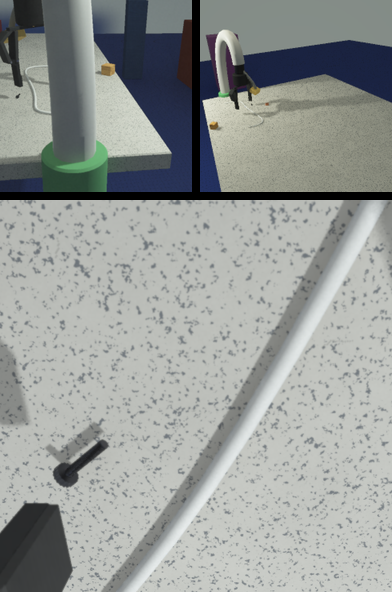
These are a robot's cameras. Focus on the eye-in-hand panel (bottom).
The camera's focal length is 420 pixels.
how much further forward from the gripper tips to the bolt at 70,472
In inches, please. 0.9
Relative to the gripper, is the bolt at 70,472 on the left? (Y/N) Y
